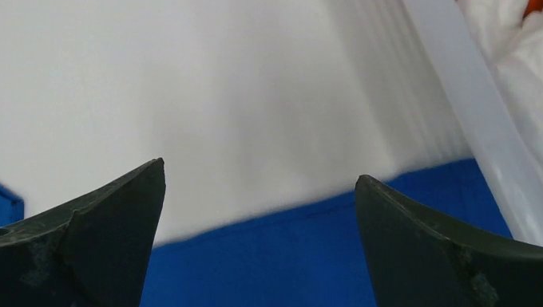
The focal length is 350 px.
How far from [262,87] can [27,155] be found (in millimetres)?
225

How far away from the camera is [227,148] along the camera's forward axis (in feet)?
0.815

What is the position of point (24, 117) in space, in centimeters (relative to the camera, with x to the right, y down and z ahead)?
(-22.3, -3.2, 30.1)

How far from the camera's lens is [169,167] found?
0.857ft

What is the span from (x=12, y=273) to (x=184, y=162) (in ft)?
0.652

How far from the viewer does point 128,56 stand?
27.0 centimetres

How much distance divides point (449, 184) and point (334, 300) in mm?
103

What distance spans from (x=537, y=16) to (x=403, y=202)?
0.408 feet

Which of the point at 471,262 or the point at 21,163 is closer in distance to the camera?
the point at 471,262

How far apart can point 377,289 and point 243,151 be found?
5.70 inches

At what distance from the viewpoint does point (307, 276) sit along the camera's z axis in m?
0.233

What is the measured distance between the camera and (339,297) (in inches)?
8.97

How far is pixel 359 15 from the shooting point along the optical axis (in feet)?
0.729

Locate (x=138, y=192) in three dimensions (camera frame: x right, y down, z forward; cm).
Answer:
(-4.7, 1.4, 12.0)

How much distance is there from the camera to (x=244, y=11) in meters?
0.243

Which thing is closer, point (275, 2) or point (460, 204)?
point (460, 204)

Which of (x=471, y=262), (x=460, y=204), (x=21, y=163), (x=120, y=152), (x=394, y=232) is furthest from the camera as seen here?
(x=21, y=163)

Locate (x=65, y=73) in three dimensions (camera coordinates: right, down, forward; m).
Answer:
(-0.178, -0.069, 0.288)

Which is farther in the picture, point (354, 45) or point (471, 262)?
point (354, 45)

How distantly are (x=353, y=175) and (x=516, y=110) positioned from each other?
0.332 ft

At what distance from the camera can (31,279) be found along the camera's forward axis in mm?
66

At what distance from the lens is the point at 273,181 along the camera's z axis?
0.786ft

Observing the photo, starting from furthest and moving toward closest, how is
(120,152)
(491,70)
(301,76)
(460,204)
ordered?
(120,152) > (301,76) > (460,204) > (491,70)
